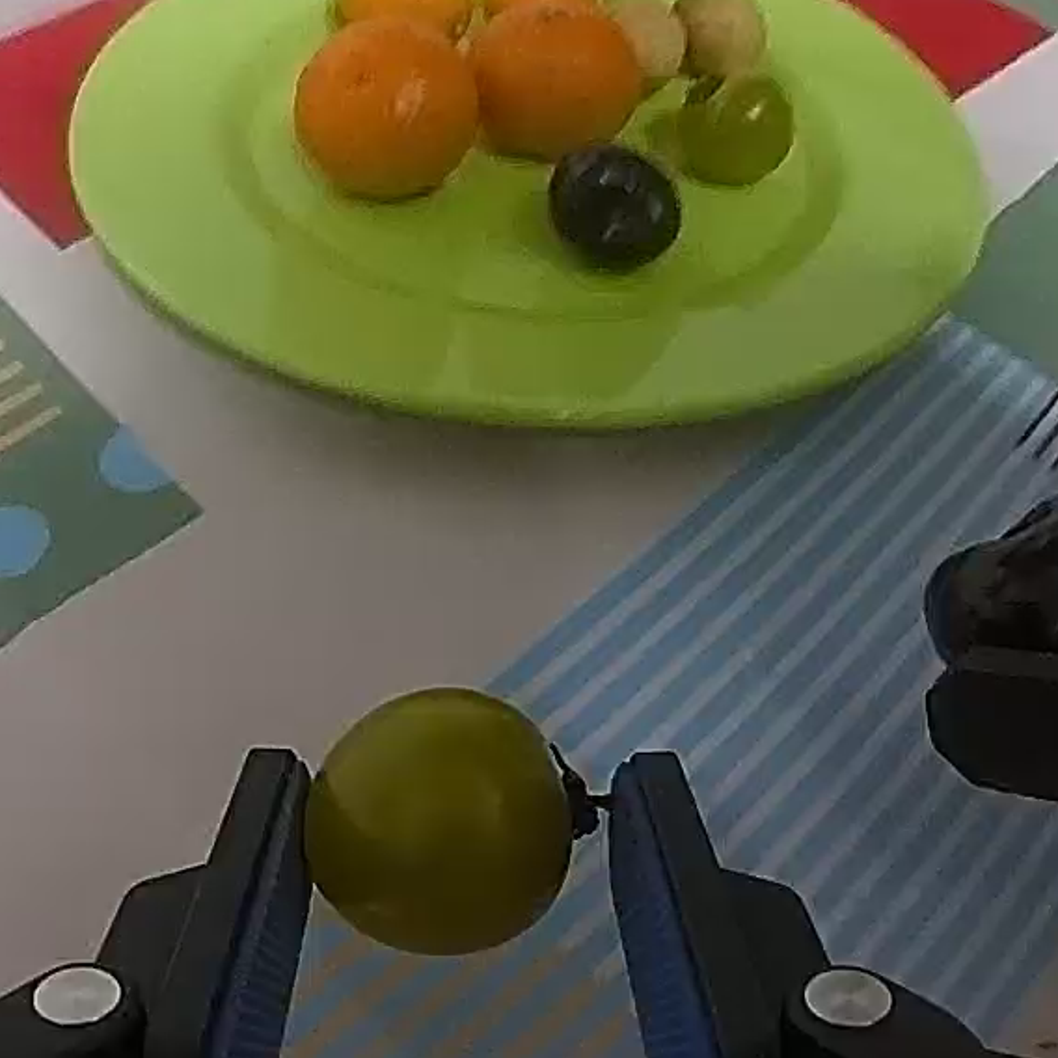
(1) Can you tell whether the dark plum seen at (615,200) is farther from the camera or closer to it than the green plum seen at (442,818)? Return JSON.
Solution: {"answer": "farther"}
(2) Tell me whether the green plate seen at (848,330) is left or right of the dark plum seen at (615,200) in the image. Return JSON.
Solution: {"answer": "right"}
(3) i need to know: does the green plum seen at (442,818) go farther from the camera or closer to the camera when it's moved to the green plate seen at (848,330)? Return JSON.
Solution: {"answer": "farther"}
